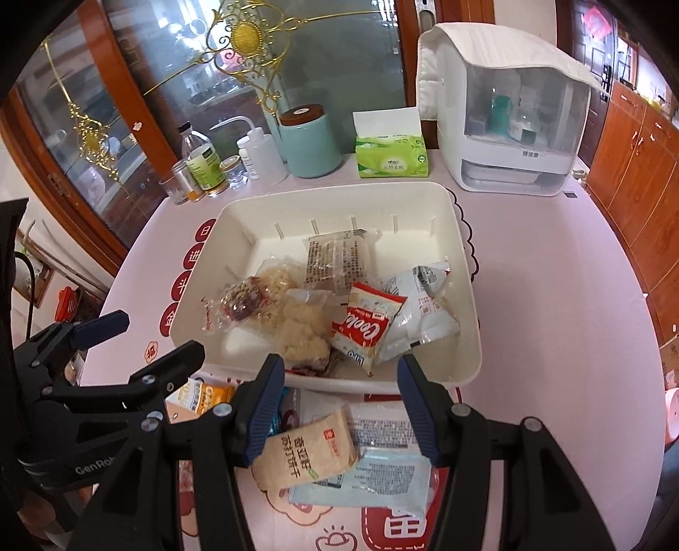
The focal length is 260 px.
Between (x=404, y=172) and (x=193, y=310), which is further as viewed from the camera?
(x=404, y=172)

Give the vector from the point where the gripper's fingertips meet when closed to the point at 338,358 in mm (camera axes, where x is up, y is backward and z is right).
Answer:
(-35, -142, -3)

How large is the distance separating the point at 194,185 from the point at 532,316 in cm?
70.6

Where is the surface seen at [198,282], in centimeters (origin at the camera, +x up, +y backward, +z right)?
(1.2, -29.2, -17.9)

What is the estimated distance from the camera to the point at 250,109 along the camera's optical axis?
1.462 feet

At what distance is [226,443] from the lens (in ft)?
0.204

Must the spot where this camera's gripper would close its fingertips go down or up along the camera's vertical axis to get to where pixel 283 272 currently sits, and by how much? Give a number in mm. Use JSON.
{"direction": "up", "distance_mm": 61}

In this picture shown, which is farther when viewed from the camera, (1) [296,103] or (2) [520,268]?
(1) [296,103]

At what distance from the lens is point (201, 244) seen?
1.466 ft

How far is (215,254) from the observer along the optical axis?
1.066ft

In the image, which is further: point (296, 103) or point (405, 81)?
point (296, 103)

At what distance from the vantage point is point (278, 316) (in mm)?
292

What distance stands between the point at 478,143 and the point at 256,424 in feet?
1.344

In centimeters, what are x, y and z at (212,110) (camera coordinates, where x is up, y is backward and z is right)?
(41.6, -43.4, -29.4)

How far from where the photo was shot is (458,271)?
244 mm

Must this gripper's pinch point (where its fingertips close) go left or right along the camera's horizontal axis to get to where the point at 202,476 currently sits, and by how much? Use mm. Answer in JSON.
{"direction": "left", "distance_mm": 35}

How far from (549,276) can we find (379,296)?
0.265 metres

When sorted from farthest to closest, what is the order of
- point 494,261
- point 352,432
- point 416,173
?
point 416,173, point 494,261, point 352,432

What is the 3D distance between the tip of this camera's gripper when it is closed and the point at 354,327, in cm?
11.9

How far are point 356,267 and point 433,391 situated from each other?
8.51 inches

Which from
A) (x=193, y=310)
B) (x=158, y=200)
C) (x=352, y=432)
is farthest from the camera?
(x=158, y=200)

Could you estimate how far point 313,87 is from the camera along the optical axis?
0.412 meters

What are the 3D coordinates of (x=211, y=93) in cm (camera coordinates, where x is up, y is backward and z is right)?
(44.2, -39.5, -28.5)

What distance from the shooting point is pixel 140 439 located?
0.051 metres

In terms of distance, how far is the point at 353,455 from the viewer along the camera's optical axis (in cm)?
19.4

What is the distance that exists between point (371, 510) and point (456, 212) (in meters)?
0.421

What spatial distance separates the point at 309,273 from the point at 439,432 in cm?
25.1
